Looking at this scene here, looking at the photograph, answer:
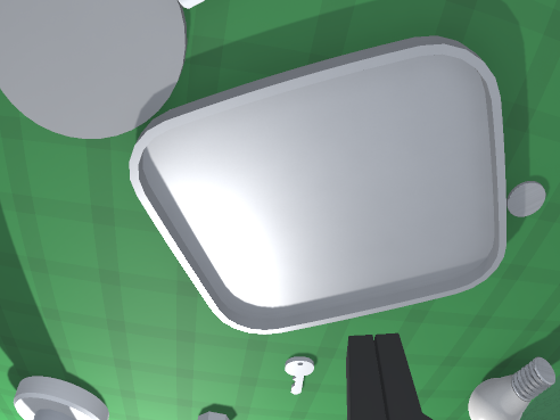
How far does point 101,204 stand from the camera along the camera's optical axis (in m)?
0.236

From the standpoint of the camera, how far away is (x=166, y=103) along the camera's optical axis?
0.201 m

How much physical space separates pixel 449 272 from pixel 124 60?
8.09 inches

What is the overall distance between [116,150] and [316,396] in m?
0.248

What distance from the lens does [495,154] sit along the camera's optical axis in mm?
201

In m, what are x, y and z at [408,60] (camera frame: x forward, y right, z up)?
(0.184, 0.053, 0.062)

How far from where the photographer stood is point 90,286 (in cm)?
27.6

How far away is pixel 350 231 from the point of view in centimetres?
24.2

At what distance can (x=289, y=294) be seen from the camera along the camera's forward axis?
0.272m

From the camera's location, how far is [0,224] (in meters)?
0.246

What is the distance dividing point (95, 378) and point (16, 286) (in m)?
0.112

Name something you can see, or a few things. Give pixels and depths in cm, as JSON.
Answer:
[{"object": "coaster", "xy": [84, 42], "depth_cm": 17.8}, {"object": "key", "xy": [298, 371], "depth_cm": 32.3}, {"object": "coin", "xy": [526, 198], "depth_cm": 22.7}, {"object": "tray", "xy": [334, 186], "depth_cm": 22.4}, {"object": "bulb", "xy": [509, 396], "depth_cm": 30.5}]

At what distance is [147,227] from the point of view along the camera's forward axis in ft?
0.806

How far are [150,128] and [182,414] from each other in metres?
0.281

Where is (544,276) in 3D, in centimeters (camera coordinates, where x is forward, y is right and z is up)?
(26.6, 16.9, -4.1)
